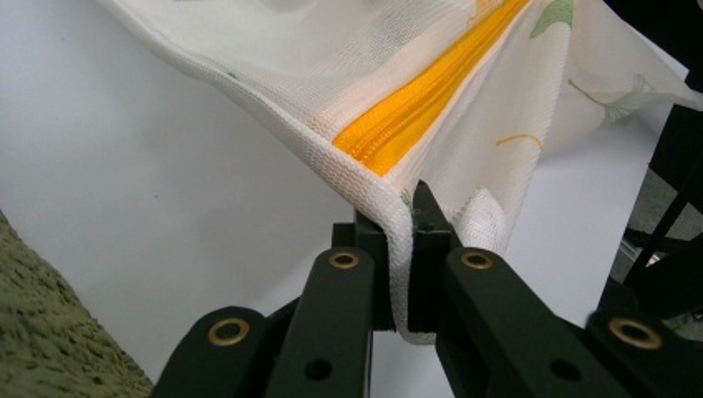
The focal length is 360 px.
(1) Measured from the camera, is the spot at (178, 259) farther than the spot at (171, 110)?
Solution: no
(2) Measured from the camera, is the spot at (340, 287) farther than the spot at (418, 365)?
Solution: no
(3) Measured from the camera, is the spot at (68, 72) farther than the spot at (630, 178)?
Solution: no
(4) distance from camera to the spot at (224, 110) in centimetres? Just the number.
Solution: 18.9
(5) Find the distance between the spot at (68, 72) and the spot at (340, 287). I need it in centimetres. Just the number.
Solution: 18.9
